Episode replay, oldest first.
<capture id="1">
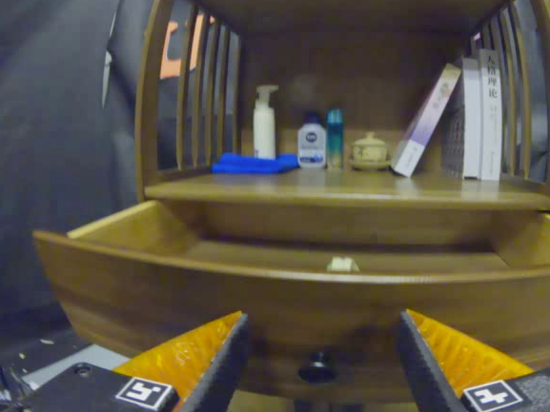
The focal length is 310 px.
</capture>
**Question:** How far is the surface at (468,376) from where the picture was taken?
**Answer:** 7.2 cm

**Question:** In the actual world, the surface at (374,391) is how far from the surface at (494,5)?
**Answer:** 65.1 cm

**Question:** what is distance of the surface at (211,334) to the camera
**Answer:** 12.7 cm

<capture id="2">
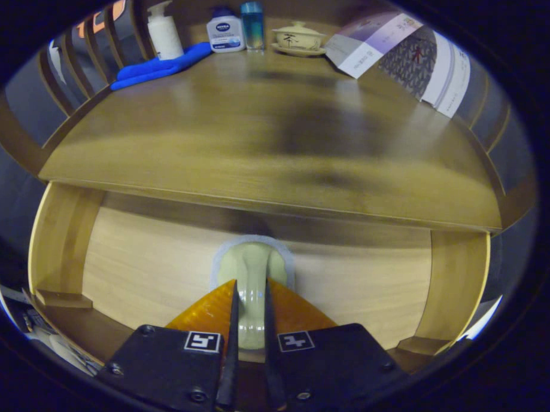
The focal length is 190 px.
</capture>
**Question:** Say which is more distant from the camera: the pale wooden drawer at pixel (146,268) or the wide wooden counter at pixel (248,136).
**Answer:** the pale wooden drawer

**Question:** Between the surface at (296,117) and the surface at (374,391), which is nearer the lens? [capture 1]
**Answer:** the surface at (374,391)

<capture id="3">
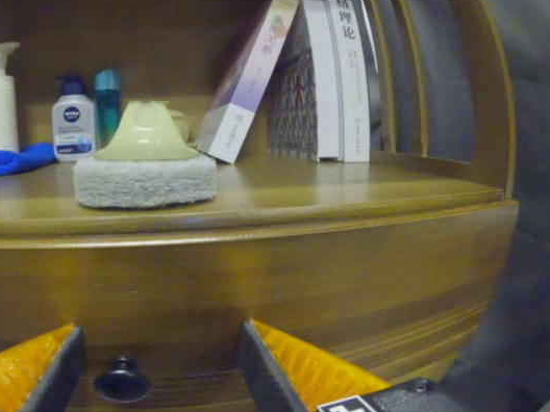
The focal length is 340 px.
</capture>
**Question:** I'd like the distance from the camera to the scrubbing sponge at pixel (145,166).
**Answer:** 13.7 cm

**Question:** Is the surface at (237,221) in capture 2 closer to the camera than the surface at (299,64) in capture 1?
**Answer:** yes

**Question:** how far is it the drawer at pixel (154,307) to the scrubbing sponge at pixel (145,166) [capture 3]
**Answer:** 7.2 cm

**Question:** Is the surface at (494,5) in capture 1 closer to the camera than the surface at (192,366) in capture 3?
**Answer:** no

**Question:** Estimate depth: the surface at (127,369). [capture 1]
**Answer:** 8.8 cm

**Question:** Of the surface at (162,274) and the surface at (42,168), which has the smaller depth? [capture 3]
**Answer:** the surface at (162,274)

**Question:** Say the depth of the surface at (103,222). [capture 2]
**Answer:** 18.9 cm

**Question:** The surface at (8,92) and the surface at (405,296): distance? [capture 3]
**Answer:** 47.9 cm

